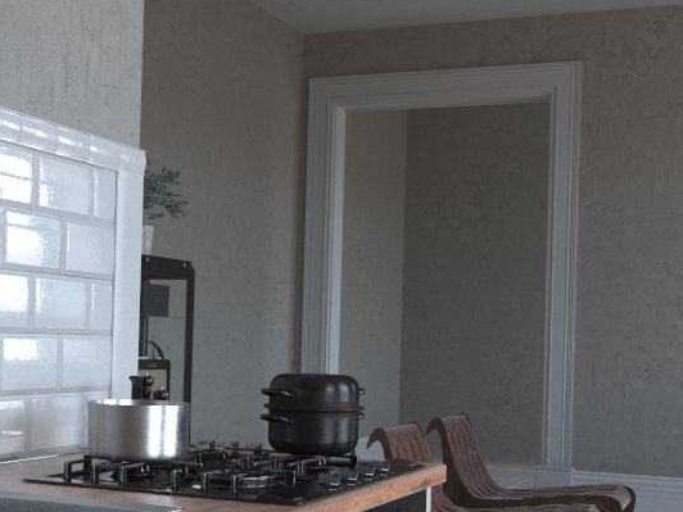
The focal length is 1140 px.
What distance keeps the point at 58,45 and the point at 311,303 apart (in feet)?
19.1

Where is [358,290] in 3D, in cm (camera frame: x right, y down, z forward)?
(14, 29, 939)

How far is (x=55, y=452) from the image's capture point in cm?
227

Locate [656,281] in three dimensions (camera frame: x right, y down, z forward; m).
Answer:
(2.02, 0.17, 7.27)

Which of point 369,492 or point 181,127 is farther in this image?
point 181,127

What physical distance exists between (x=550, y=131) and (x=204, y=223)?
94.2 inches

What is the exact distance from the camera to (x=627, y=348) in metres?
7.30

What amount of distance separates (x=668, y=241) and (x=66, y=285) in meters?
5.61

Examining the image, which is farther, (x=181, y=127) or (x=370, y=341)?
(x=370, y=341)

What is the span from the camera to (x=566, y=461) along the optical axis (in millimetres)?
7360

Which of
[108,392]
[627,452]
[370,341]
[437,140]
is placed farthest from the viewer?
[437,140]

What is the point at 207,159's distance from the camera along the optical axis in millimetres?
7026

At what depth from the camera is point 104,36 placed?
2.53 metres

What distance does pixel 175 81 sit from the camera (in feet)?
21.9

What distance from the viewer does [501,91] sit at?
7.74 metres

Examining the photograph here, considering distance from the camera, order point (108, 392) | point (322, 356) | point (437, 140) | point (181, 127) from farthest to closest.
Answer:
point (437, 140) → point (322, 356) → point (181, 127) → point (108, 392)

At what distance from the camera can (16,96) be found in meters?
2.25

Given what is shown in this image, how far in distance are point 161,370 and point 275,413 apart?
3.33 m

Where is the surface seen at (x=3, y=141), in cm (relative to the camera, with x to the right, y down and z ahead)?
(-64, -21, 216)

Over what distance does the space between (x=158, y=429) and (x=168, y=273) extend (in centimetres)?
354

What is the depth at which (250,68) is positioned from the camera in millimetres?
7581

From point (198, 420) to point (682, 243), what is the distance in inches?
128

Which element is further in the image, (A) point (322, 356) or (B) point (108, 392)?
(A) point (322, 356)
